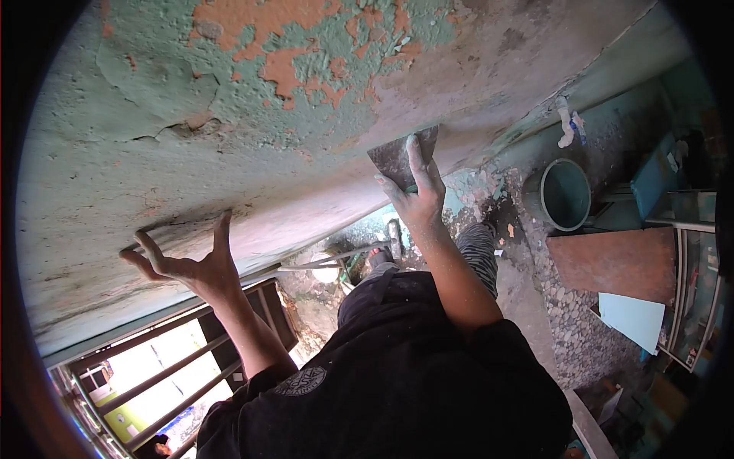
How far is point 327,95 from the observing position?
12.4 cm

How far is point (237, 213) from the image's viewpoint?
24.1cm

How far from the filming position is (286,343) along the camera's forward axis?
1713 mm

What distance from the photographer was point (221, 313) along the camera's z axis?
0.22 m

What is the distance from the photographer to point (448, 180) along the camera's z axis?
1.26 meters

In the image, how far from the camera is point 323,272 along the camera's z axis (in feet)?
4.54

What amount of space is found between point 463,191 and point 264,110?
1.26 meters

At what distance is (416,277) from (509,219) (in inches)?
39.96

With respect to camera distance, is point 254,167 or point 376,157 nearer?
point 254,167

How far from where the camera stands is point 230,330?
24.4 centimetres

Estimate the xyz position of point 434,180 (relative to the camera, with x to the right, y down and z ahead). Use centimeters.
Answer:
(7.8, -5.8, 30.6)

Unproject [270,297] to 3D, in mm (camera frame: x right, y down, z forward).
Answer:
(-859, 602, 1709)

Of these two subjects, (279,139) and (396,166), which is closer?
(279,139)

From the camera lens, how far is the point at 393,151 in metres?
0.28

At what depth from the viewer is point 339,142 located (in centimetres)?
20.4

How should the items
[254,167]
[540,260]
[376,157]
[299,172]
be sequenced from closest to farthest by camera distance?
[254,167]
[299,172]
[376,157]
[540,260]

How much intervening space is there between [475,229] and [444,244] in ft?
1.71

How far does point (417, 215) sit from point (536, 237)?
128.5cm

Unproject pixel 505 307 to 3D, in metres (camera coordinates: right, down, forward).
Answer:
(0.824, 0.533, 1.269)

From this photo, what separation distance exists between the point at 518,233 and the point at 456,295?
45.02 inches

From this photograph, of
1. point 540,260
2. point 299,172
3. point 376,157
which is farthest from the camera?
point 540,260

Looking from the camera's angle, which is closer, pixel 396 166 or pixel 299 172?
pixel 299 172

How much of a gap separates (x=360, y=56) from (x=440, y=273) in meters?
0.32
